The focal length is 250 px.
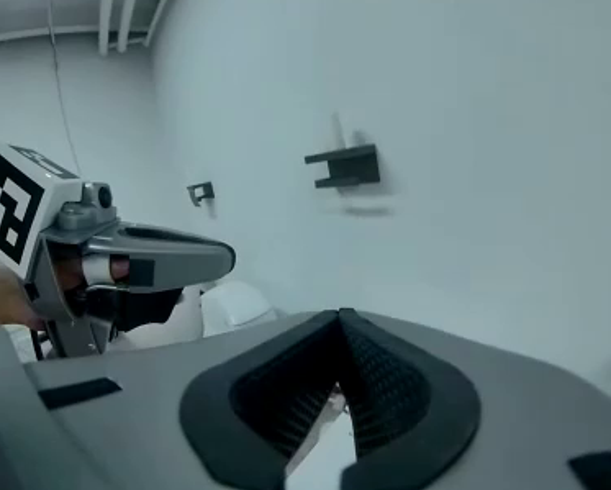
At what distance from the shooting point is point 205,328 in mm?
1136

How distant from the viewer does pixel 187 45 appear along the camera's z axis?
1.151 m

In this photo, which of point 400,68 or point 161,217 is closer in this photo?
point 400,68

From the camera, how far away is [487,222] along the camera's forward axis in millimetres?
424

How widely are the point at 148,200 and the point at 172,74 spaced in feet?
3.765

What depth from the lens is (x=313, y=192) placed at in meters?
0.772

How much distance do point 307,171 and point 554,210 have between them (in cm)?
65.8

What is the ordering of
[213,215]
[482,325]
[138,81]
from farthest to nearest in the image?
1. [138,81]
2. [213,215]
3. [482,325]

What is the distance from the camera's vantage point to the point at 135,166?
1993 millimetres

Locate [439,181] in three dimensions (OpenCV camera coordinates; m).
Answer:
(0.286, -0.129, 0.467)

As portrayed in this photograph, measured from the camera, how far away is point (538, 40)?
214mm

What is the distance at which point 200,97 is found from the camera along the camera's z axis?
1.186 metres

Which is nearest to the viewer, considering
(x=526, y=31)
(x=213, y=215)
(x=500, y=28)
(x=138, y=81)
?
(x=526, y=31)

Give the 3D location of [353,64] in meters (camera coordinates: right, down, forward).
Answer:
(0.108, -0.439, 0.495)

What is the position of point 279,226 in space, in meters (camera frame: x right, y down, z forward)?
(-0.105, -0.070, 0.996)

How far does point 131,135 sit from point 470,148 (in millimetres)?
2579

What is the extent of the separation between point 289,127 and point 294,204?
267 millimetres

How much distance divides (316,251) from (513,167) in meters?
0.646

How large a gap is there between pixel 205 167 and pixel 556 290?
1611mm

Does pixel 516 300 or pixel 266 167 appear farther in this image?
pixel 266 167

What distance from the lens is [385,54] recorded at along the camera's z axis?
16.82 inches

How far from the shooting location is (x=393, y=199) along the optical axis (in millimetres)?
569

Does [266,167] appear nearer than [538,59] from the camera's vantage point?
No
